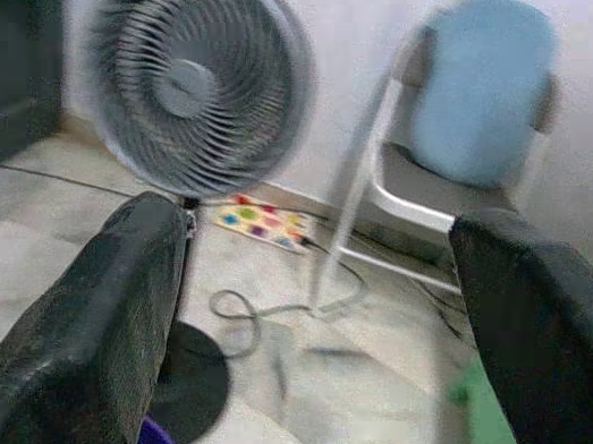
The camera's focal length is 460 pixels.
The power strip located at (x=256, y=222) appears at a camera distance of 140.8 cm.
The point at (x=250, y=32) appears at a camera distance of 47.1 cm.
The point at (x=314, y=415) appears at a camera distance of 97.5 cm.
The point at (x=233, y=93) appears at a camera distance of 49.4 cm.
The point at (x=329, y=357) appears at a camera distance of 109.7 cm.
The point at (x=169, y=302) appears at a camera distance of 8.9 cm.
